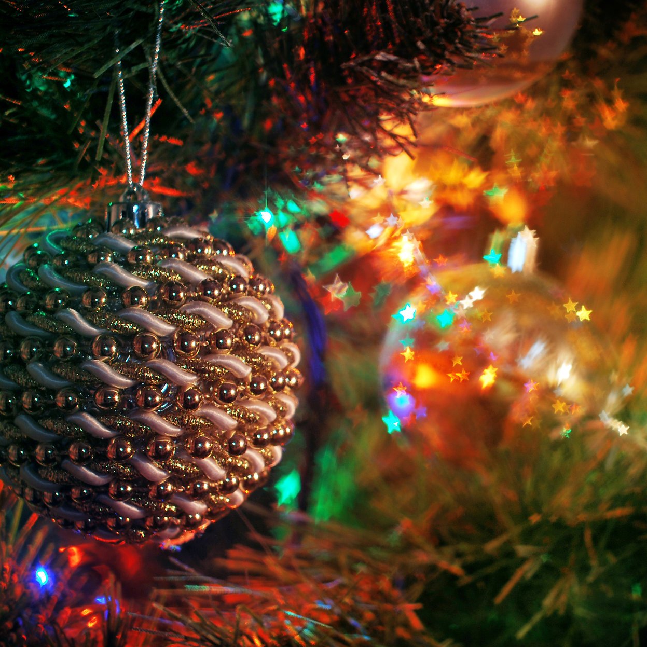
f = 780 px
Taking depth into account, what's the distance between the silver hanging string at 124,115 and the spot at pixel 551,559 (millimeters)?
Straight line: 150 mm.
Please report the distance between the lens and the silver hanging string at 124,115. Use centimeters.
19.2 cm, roughly.
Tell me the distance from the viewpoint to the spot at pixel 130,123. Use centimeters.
Approximately 22.4 cm.
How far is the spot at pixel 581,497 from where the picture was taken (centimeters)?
Looks like 20.1 cm.
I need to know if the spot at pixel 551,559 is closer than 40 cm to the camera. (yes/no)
Yes
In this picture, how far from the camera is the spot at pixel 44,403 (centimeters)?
The camera is 17.9 cm from the spot at pixel 44,403.
